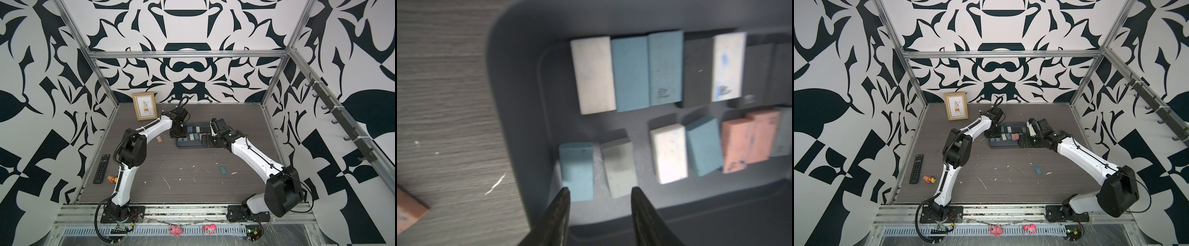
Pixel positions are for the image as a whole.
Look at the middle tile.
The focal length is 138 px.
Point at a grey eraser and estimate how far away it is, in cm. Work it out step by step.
Location: (619, 168)
Edge pixels: (615, 140), (626, 195)
Size in pixels = √((626 − 615)² + (195 − 140)²) = 56 px
True size ≈ 4.6 cm
Depth = focal length × true size ÷ size in pixels = 138 × 4.6 ÷ 56 = 11.3 cm
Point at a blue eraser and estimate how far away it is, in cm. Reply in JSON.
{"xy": [576, 170], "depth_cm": 10.6}
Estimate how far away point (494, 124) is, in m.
0.10
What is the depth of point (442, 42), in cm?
8.3
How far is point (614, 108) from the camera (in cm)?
9.5
